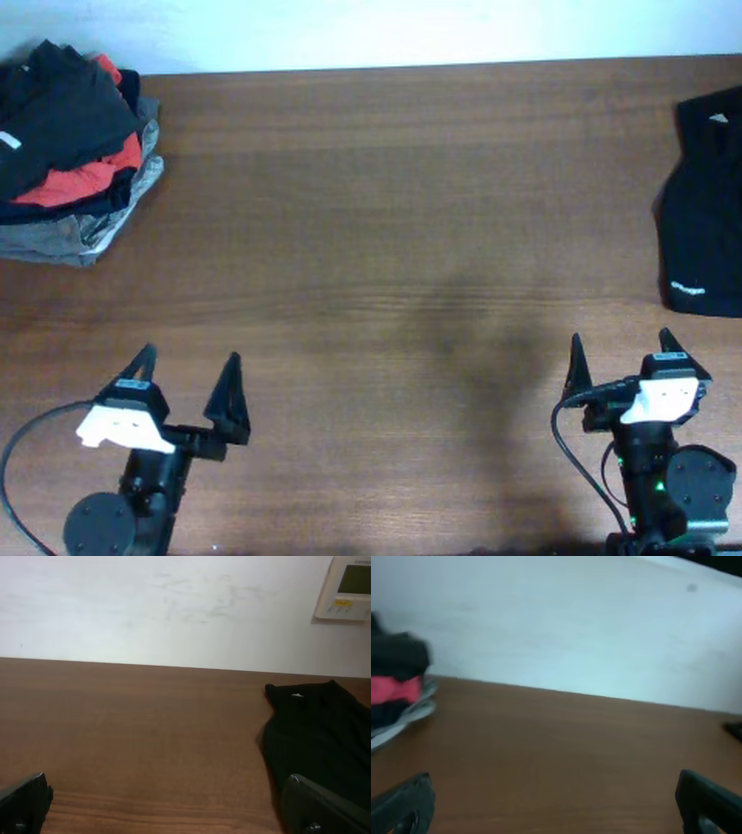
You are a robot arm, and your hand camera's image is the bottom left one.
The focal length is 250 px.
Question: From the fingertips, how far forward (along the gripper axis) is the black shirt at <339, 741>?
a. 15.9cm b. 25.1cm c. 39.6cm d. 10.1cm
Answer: b.

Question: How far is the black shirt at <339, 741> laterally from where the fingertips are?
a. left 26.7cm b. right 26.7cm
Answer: b.

